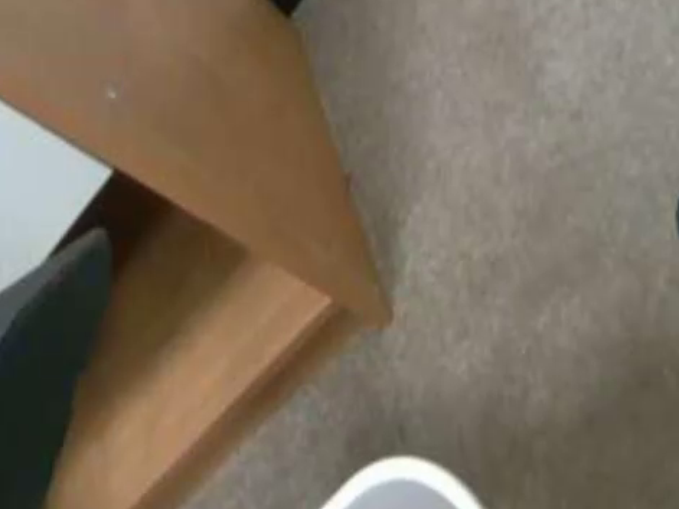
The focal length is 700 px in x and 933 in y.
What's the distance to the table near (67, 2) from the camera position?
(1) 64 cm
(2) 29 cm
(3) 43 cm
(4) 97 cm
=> 3
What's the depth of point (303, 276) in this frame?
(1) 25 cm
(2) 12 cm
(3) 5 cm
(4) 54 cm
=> 4
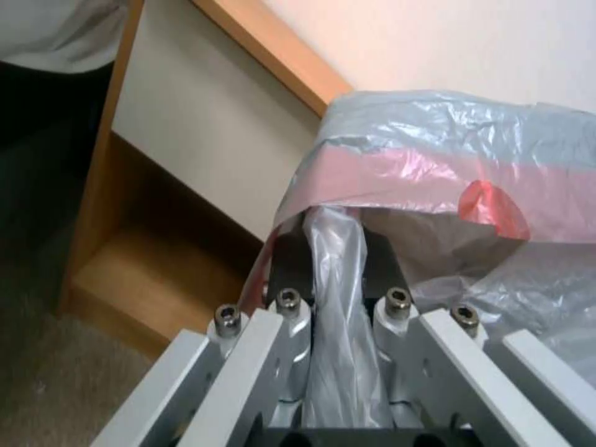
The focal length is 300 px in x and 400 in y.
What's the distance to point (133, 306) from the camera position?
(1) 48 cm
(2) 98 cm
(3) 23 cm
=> 1
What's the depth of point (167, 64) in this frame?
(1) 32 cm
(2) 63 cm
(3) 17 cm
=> 1
